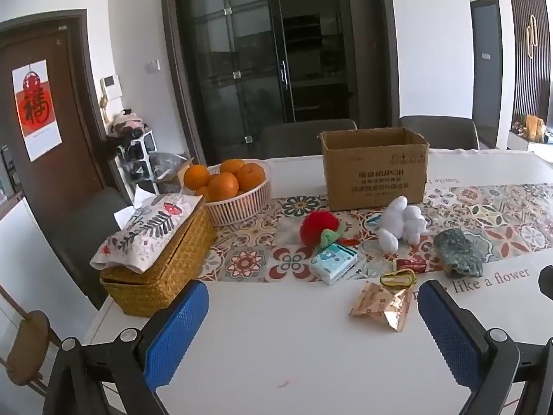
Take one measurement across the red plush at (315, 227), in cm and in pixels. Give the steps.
Real span ≈ 7.7 cm
Endpoints: (301, 239), (332, 214)
Span in the image = sqrt((332 - 301)^2 + (239 - 214)^2) = 40 px
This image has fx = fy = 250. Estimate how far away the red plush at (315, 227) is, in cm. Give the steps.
Distance = focal length * real span / span in the image = 250 * 7.7 / 40 = 48.1 cm
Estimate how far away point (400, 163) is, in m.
0.522
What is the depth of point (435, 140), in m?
0.904
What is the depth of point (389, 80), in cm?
148.9
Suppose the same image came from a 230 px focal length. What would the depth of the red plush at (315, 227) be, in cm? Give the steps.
Distance = focal length * real span / span in the image = 230 * 7.7 / 40 = 44.3 cm
